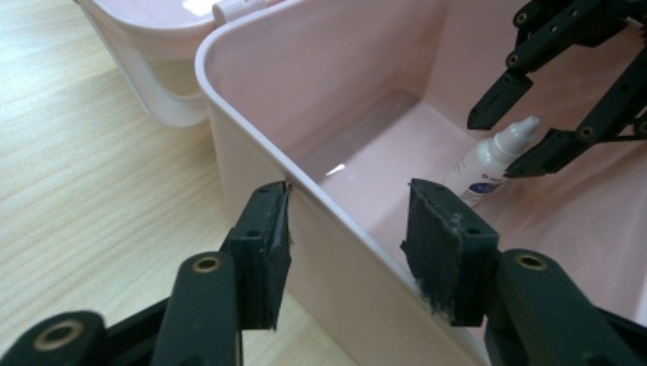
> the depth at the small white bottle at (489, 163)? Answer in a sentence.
From the viewpoint of this photo, the small white bottle at (489, 163) is 211 millimeters away.
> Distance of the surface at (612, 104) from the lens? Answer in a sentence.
The surface at (612, 104) lies at roughly 152 millimeters from the camera.
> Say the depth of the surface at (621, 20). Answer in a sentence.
The photo places the surface at (621, 20) at a depth of 173 millimeters.
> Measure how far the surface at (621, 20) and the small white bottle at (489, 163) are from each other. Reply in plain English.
Straight-line distance, the surface at (621, 20) to the small white bottle at (489, 163): 97 millimeters.
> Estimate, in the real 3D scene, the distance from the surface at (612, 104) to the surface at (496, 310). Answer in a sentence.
The distance separating the surface at (612, 104) and the surface at (496, 310) is roughly 143 millimeters.
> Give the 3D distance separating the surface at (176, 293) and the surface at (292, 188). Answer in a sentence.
The surface at (176, 293) and the surface at (292, 188) are 44 millimeters apart.
